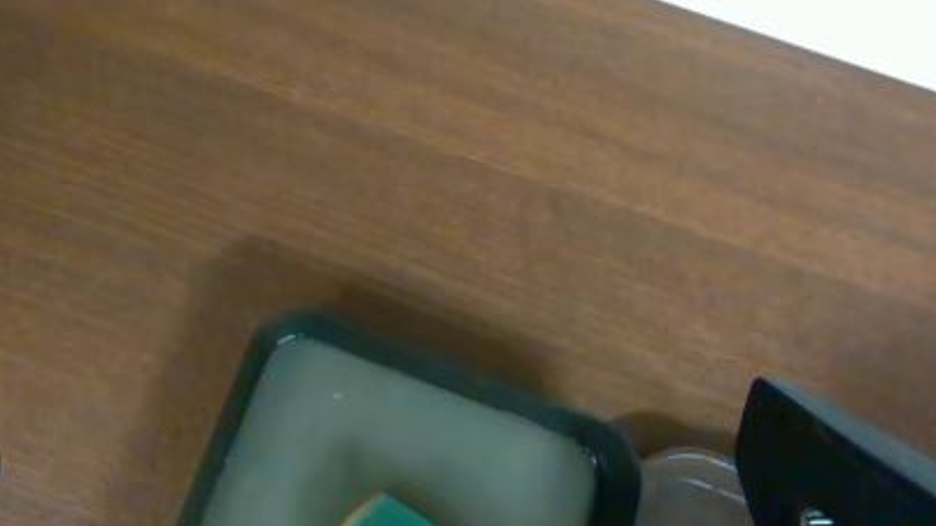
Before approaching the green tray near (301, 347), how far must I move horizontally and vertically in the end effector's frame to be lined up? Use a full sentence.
It's 0.035 m to the left and 0.181 m down in the gripper's frame.

